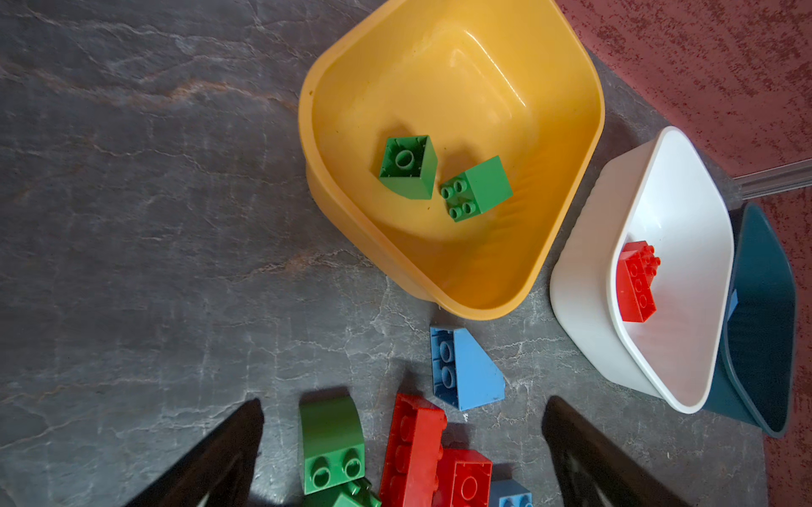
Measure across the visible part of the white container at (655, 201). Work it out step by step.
Physical span ≈ 24.2 cm
Edges: (621, 384), (668, 127)
Apparent span = √((668 − 621)² + (384 − 127)²) = 261 px
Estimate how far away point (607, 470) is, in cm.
6.7
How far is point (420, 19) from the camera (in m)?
0.205
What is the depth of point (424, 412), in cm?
17.1
